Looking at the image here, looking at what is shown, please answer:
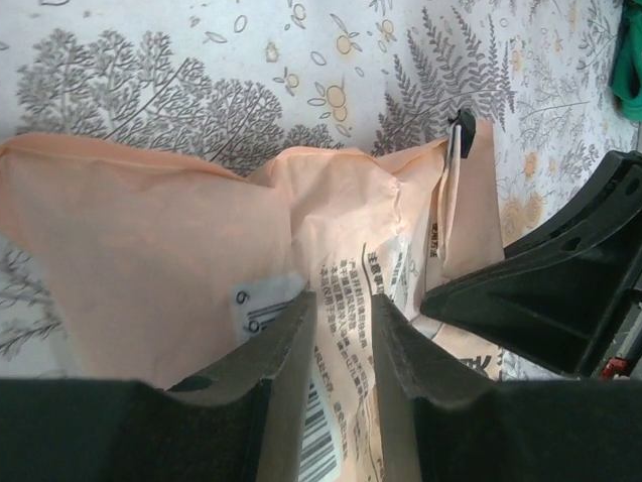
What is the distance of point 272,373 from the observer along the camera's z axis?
8.0 centimetres

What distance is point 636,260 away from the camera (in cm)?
16.9

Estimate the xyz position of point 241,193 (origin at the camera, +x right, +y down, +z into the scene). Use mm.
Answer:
(-23, -14, 128)

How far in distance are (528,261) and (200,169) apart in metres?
0.15

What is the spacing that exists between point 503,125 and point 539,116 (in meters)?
0.06

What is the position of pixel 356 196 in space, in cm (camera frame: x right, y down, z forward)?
(1.3, -1.6, 15.7)

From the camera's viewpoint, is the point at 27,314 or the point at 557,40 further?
the point at 557,40

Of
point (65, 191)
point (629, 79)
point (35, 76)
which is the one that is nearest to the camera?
point (65, 191)

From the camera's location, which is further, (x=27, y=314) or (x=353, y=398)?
(x=353, y=398)

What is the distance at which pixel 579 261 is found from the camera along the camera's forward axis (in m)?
0.18

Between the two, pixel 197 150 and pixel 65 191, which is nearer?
pixel 65 191

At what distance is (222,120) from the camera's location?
0.539 feet

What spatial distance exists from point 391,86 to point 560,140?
0.765 ft

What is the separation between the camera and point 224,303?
0.12m

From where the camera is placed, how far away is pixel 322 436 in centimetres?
13.6

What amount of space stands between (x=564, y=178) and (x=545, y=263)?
0.792 feet

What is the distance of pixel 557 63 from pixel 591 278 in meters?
0.25

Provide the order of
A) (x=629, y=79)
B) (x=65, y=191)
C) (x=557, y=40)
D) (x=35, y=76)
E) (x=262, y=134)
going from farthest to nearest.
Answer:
1. (x=629, y=79)
2. (x=557, y=40)
3. (x=262, y=134)
4. (x=35, y=76)
5. (x=65, y=191)

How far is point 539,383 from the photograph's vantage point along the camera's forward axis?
0.03 metres

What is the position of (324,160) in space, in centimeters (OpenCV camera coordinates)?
(0.1, -2.8, 15.2)

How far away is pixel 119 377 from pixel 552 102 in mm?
377

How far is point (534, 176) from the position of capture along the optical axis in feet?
1.12

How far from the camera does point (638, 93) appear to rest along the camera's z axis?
0.43m
